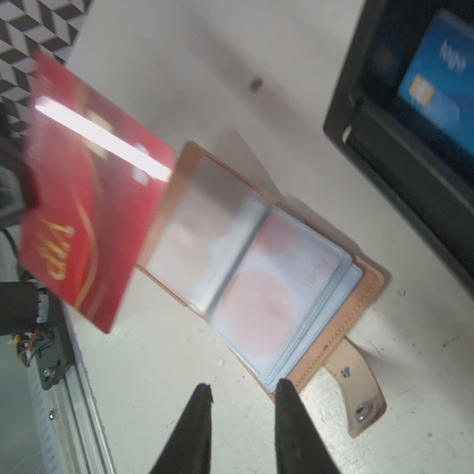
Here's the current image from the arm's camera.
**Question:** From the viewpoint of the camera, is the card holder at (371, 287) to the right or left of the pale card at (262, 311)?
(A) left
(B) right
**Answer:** (B)

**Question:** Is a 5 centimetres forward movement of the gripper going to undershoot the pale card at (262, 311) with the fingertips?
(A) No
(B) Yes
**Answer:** (B)

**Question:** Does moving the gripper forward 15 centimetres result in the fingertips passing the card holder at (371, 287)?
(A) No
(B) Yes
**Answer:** (B)

